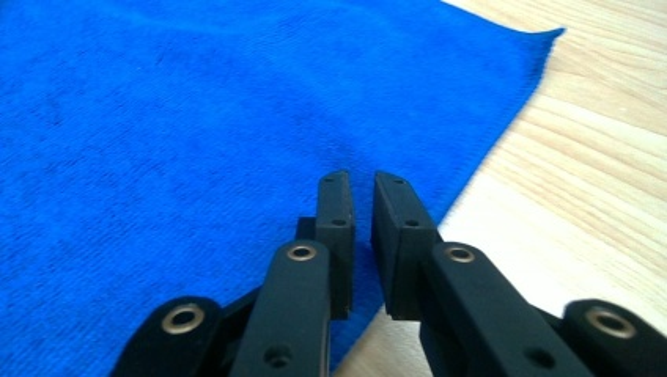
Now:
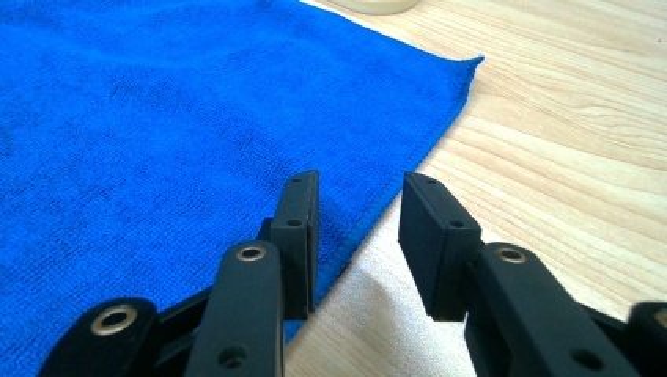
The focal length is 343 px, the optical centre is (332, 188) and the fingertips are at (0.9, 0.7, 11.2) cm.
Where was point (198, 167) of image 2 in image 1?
[254, 142]
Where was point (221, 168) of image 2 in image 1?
[278, 145]
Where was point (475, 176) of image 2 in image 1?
[552, 163]
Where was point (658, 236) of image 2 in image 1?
out of view
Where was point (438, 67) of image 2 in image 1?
[507, 40]
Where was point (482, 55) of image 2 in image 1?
[561, 27]
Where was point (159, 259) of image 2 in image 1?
[219, 241]
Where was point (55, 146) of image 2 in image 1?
[104, 116]
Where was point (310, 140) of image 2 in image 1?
[373, 117]
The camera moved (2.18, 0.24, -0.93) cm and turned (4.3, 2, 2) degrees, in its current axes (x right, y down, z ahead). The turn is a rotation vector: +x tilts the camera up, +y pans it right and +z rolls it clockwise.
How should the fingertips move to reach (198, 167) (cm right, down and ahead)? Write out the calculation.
Same point in image 1: (254, 142)
Lens distortion: small
Without the rotation = (254, 142) rotated by (-4.3, -2, -2) degrees = (241, 171)
Disparity in x = 241 - 198 = 43 px
Pixels from centre = 241 - 332 = -91 px
Depth = (focal length * move right - pixels from centre * move ahead) / disparity = (343 * 2.18 - (-91) * (-0.93)) / 43 = (747.74 - 84.63) / 43 = 663.11 / 43 = 15.4 cm
Right of the camera = (x - centre x) * depth / focal length = (198 - 332) * 15.4 / 343 = -6.0 cm
Down from the camera = (y - centre y) * depth / focal length = (167 - 188) * 15.4 / 343 = -0.9 cm
Offset = (right, down, depth) - fingertips = (-6.0, -0.9, 15.4) - (0.9, 0.7, 11.2) = (-6.9, -1.6, 4.2) cm
Is that point where the fingertips would close? no
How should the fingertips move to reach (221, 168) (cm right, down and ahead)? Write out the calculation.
Same point in image 1: (278, 145)
Lens distortion: small
Without the rotation = (278, 145) rotated by (-4.3, -2, -2) degrees = (265, 173)
Disparity in x = 265 - 221 = 44 px
Pixels from centre = 265 - 332 = -67 px
Depth = (focal length * move right - pixels from centre * move ahead) / disparity = (343 * 2.18 - (-67) * (-0.93)) / 44 = (747.74 - 62.31) / 44 = 685.43 / 44 = 15.6 cm
Right of the camera = (x - centre x) * depth / focal length = (221 - 332) * 15.6 / 343 = -5.0 cm
Down from the camera = (y - centre y) * depth / focal length = (168 - 188) * 15.6 / 343 = -0.9 cm
Offset = (right, down, depth) - fingertips = (-5.0, -0.9, 15.6) - (0.9, 0.7, 11.2) = (-5.9, -1.6, 4.4) cm
Is that point where the fingertips would close? no
